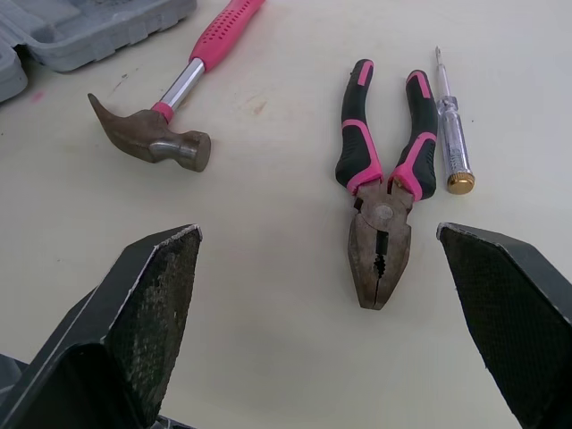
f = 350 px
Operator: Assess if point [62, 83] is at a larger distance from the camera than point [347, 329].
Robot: Yep.
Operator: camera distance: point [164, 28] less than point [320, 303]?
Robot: Nope.
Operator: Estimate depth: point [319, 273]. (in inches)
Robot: 5.9
